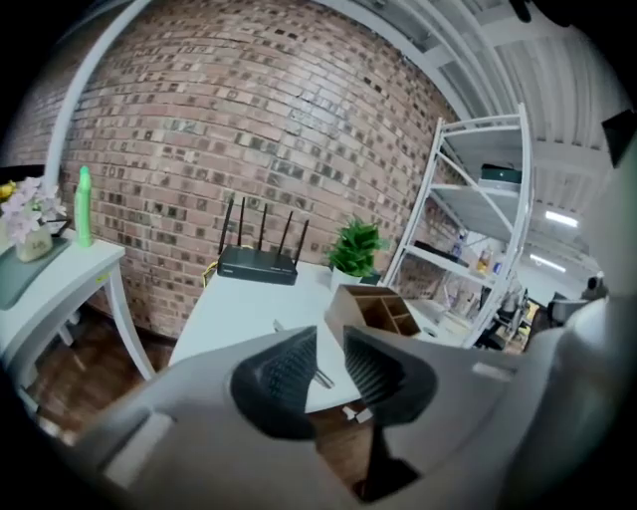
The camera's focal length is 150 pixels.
[INFO] the spot at (344, 388) observed depth: 21cm
[INFO] the spot at (320, 175) camera range: 62cm
[INFO] the spot at (330, 392) vs the spot at (364, 195) nearer camera: the spot at (330, 392)
[INFO] depth reading for the spot at (453, 200): 80cm
[INFO] farther target (the spot at (422, 314), the spot at (371, 126)): the spot at (422, 314)
[INFO] point-to-point distance the spot at (422, 314)–the spot at (344, 388): 103cm
[INFO] spatial distance the spot at (320, 175) to the spot at (364, 195): 25cm
